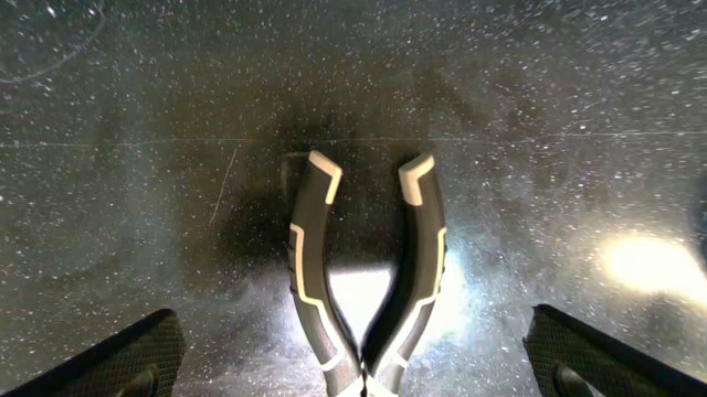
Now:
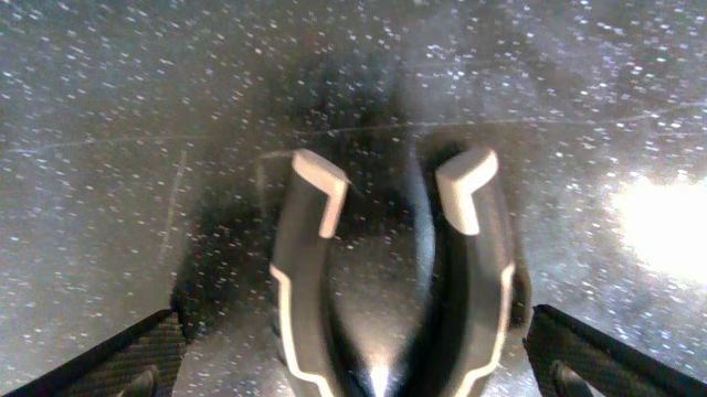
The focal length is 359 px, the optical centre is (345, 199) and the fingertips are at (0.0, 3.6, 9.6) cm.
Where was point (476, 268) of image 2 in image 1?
[422, 227]
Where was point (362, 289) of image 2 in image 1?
[348, 250]
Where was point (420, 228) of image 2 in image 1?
[388, 208]
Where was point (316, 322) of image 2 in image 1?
[319, 263]
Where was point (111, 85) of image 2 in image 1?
[193, 105]
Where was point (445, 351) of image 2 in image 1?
[403, 291]
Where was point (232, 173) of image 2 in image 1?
[265, 165]
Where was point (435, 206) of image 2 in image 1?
[397, 192]
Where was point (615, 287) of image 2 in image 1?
[517, 254]
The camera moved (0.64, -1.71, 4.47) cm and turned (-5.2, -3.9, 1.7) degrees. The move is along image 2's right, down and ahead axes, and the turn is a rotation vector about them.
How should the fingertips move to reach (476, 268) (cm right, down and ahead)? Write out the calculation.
Match in image 1: (422, 227)
Lens distortion: small
Without the rotation = (422, 227) rotated by (5.2, 3.9, -1.7) degrees = (448, 192)
Parallax in y = 192 - 268 = -76 px
Pixels from centre = 192 - 199 = -7 px
Depth = (focal length * move down - pixels from centre * move ahead) / parallax = (359 * (-1.71) - (-7) * 4.47) / (-76) = (-613.89 - (-31.29)) / (-76) = -582.6 / (-76) = 7.7 cm
Right of the camera = (x - centre x) * depth / focal length = (476 - 345) * 7.7 / 359 = 2.8 cm
Down from the camera = (y - centre y) * depth / focal length = (268 - 199) * 7.7 / 359 = 1.5 cm
Offset = (right, down, depth) - fingertips = (2.8, 1.5, 7.7) - (0.0, 3.6, 9.6) = (2.8, -2.1, -1.9) cm
Between the fingers? no
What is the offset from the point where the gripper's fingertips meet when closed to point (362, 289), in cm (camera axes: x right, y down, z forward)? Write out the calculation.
Match in image 1: (348, 250)
Lens distortion: small
Without the rotation = (348, 250) rotated by (5.2, 3.9, -1.7) degrees = (373, 217)
Parallax in y = 217 - 289 = -72 px
Pixels from centre = 217 - 199 = 18 px
Depth = (focal length * move down - pixels from centre * move ahead) / parallax = (359 * (-1.71) - 18 * 4.47) / (-72) = (-613.89 - 80.46) / (-72) = -694.35 / (-72) = 9.6 cm
Right of the camera = (x - centre x) * depth / focal length = (362 - 345) * 9.6 / 359 = 0.5 cm
Down from the camera = (y - centre y) * depth / focal length = (289 - 199) * 9.6 / 359 = 2.4 cm
Offset = (right, down, depth) - fingertips = (0.5, 2.4, 9.6) - (0.0, 3.6, 9.6) = (0.5, -1.2, 0.0) cm
Between the fingers? maybe
